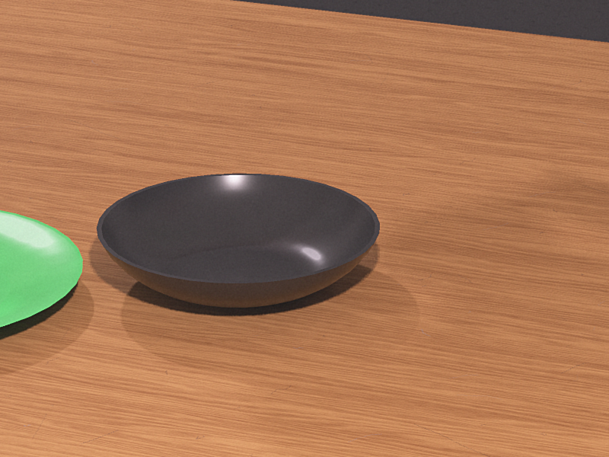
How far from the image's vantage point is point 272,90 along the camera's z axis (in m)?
2.024

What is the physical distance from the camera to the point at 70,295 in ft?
5.562

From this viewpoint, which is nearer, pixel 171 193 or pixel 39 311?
pixel 39 311

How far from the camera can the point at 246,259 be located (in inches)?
68.32

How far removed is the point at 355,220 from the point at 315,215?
0.034 meters

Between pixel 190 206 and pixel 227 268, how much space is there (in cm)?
6.4

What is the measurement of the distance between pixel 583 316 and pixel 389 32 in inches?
20.55

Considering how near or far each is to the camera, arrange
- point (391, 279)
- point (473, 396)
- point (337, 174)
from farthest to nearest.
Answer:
point (337, 174) > point (391, 279) > point (473, 396)

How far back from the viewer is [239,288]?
162.8cm

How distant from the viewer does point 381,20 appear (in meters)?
2.167

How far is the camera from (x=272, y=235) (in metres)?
1.759

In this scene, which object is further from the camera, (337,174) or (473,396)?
(337,174)

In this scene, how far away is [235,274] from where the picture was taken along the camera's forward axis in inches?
67.49

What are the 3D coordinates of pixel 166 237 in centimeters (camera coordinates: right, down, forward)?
(-8.5, 0.5, 174.8)

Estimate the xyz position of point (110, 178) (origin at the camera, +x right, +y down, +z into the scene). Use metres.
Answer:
(-0.127, -0.033, 1.868)

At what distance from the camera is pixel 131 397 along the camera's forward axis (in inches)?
61.76

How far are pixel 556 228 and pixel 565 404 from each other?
0.813ft

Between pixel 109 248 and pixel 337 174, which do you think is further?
pixel 337 174

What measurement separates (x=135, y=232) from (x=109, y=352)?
13.2 centimetres

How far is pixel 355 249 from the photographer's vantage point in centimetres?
171.0

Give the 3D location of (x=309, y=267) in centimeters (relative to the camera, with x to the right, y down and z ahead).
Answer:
(0.3, 2.4, 172.4)

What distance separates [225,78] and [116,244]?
0.363m

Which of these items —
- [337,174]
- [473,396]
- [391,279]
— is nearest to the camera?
[473,396]
